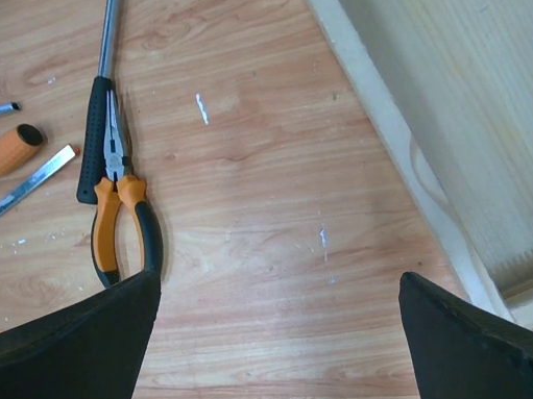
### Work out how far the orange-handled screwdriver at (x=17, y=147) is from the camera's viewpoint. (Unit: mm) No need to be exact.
347

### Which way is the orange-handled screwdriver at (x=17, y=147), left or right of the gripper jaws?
left

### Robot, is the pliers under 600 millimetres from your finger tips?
yes

